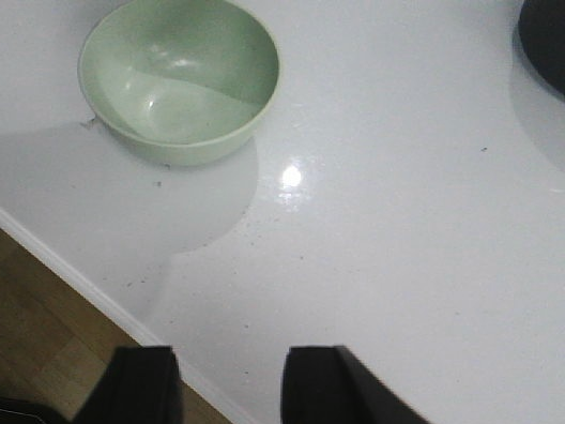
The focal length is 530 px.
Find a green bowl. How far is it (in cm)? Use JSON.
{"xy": [178, 74], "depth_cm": 40.6}
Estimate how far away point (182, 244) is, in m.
0.358
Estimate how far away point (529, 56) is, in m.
0.436
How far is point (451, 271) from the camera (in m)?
0.356
